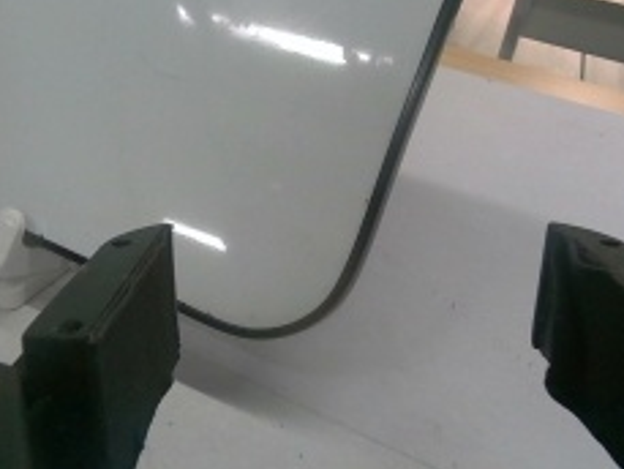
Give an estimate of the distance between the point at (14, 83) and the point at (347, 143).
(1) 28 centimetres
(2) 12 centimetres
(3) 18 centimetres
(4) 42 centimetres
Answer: (2) 12 centimetres
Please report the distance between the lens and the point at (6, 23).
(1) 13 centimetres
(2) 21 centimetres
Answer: (2) 21 centimetres
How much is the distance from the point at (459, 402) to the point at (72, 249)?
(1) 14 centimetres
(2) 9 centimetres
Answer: (1) 14 centimetres
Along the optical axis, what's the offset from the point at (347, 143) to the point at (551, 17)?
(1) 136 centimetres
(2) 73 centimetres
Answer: (1) 136 centimetres
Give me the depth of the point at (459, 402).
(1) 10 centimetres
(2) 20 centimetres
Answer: (2) 20 centimetres
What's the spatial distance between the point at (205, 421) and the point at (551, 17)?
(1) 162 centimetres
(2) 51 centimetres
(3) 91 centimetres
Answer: (1) 162 centimetres
